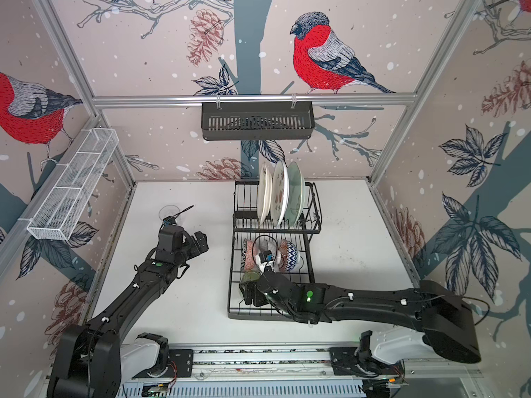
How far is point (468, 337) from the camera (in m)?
0.432
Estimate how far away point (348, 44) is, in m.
0.840
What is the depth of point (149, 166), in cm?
121.2
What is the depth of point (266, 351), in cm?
77.6
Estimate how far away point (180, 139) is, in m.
1.104
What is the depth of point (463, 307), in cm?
46.2
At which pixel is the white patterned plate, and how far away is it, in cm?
(281, 206), 69.2 cm
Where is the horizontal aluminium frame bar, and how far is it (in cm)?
(98, 101), 94.1 cm
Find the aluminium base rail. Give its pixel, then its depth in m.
(230, 373), 0.734 m
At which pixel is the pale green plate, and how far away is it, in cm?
(294, 210), 69.2 cm
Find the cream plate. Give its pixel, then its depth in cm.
(264, 199), 69.6 cm
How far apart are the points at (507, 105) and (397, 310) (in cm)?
58.9
